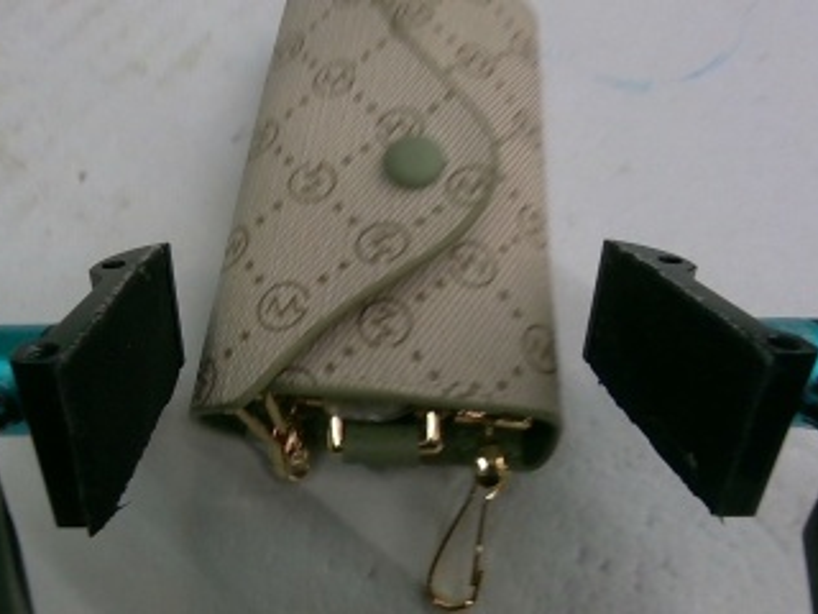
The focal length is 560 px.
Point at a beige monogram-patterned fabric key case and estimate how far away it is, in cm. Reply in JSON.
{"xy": [379, 359], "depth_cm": 8.5}
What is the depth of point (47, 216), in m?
0.12
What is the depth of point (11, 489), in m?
0.10
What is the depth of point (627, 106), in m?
0.14
